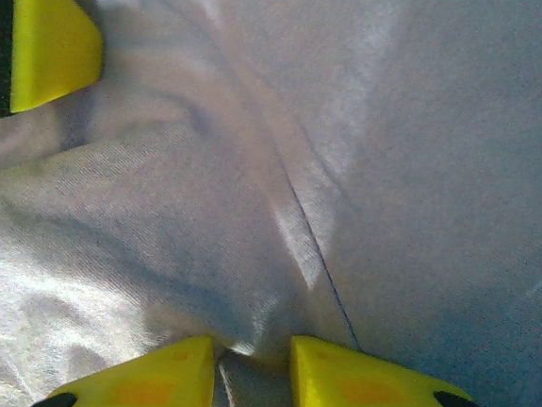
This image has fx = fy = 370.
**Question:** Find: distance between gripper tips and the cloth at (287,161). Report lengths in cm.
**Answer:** 4.9 centimeters

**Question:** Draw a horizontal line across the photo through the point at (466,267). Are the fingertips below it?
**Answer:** yes

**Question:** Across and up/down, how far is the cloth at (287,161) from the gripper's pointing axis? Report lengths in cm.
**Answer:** 0.8 centimeters to the right and 4.6 centimeters up

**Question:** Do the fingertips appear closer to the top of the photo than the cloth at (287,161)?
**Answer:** no

